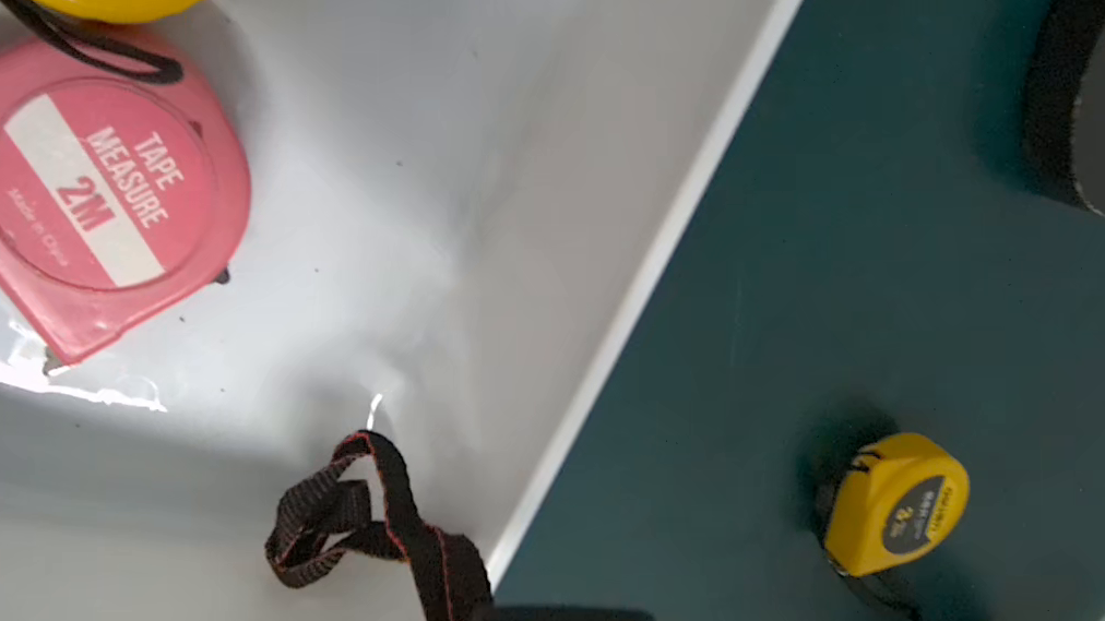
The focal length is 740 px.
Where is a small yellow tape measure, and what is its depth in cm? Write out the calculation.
Location: (900, 501)
Edge pixels: (841, 569), (940, 447)
Apparent size = √((940 − 841)² + (569 − 447)²) = 157 px
True size ≈ 6.3 cm
Depth = focal length × true size ÷ apparent size = 740 × 6.3 ÷ 157 = 29.7 cm
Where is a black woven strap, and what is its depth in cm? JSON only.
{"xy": [324, 528], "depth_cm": 18.9}
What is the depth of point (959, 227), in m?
0.287
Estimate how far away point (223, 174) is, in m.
0.157
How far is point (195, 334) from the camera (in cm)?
19.0
